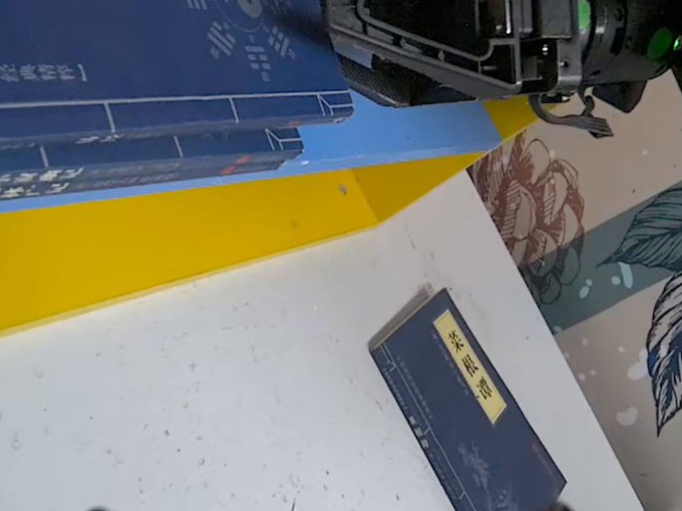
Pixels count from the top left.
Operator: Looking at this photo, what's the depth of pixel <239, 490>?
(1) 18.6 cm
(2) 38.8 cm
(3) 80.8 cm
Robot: (2)
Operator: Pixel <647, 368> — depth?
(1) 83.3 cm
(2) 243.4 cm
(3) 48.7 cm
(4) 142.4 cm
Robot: (1)
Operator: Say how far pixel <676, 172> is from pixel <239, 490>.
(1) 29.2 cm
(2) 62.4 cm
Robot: (2)
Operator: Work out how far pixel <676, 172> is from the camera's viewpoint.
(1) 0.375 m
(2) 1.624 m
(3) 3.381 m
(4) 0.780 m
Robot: (4)
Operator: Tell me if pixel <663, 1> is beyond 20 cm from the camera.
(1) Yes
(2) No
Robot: (1)
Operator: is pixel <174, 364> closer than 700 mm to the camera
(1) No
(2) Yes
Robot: (2)
